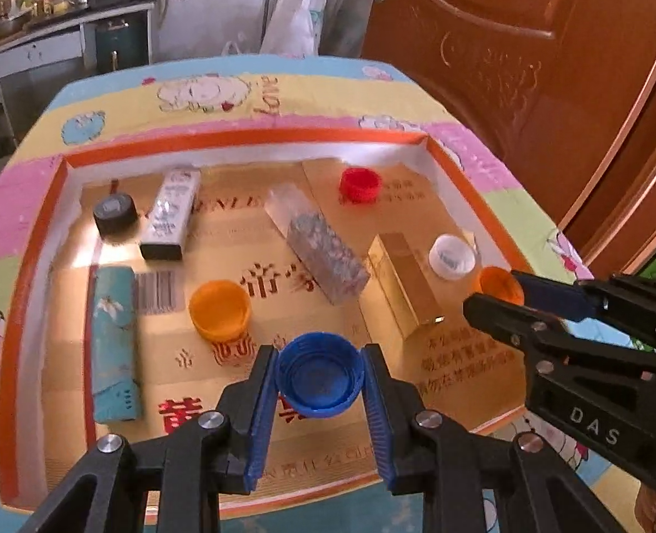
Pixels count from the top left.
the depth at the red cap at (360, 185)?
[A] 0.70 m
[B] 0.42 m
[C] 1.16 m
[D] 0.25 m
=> D
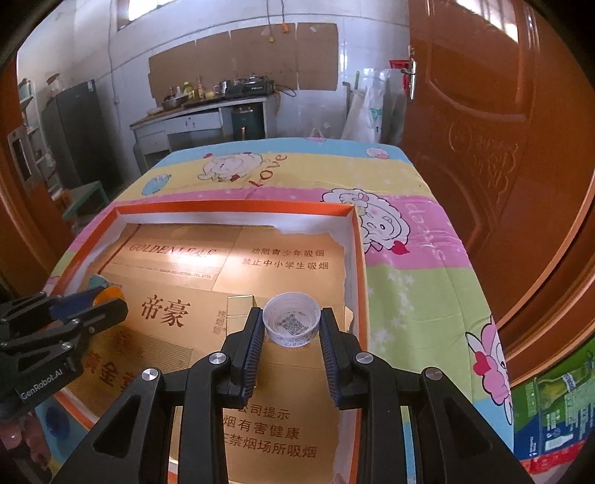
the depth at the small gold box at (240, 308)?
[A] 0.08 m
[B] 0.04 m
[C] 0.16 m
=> C
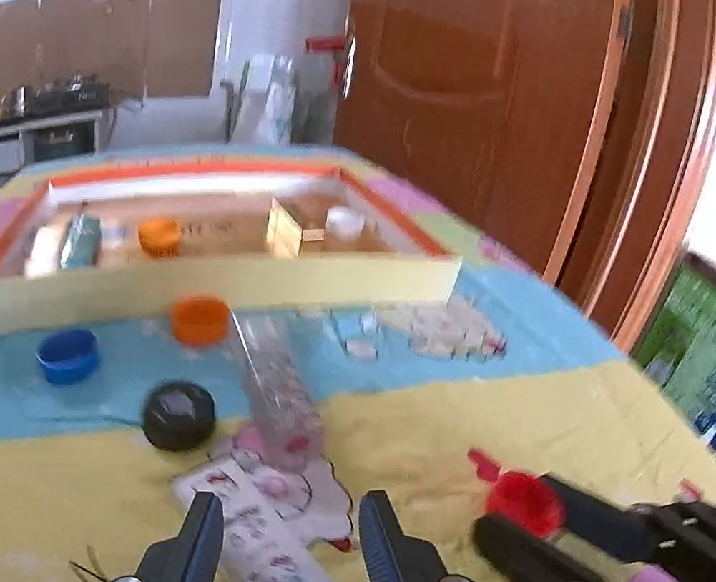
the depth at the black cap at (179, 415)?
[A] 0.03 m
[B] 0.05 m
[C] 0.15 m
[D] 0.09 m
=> C
